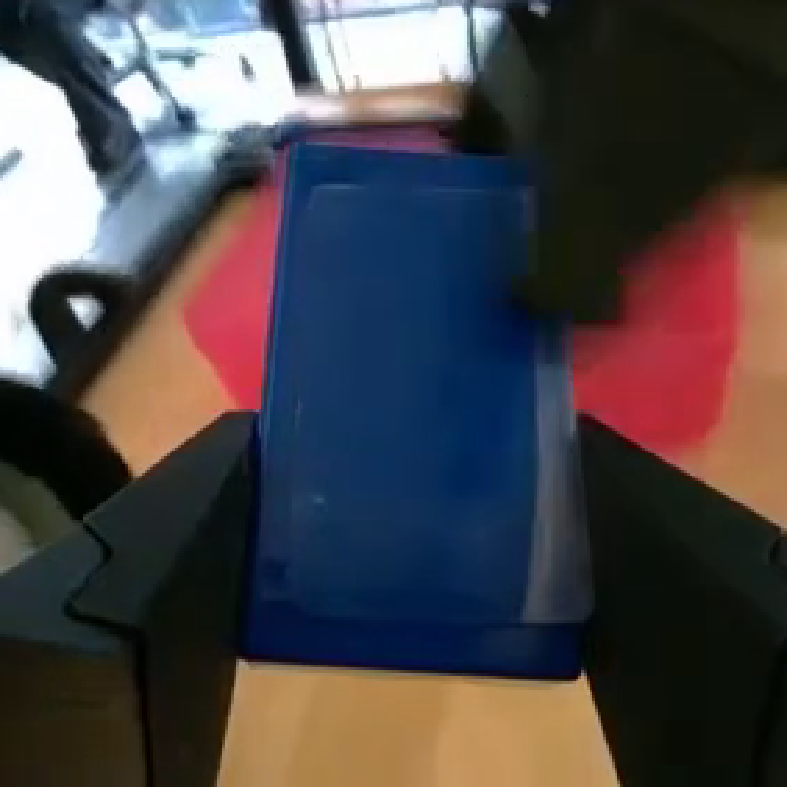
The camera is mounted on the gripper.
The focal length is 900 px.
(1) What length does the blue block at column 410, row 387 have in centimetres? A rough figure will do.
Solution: 6 cm
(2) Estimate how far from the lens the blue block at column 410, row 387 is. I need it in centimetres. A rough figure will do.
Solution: 10 cm
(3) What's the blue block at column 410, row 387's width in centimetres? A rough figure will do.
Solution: 3 cm
